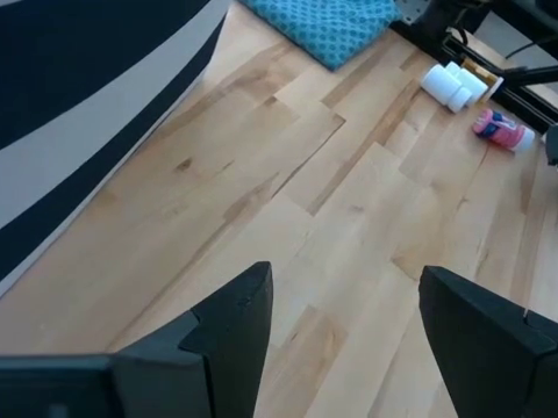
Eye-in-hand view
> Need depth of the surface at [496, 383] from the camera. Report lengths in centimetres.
6.6
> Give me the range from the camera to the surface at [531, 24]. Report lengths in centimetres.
76.1
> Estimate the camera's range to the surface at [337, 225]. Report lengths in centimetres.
37.4
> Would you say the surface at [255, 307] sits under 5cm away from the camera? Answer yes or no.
no
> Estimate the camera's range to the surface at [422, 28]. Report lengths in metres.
0.606
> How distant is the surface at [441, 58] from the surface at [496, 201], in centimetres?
27.8
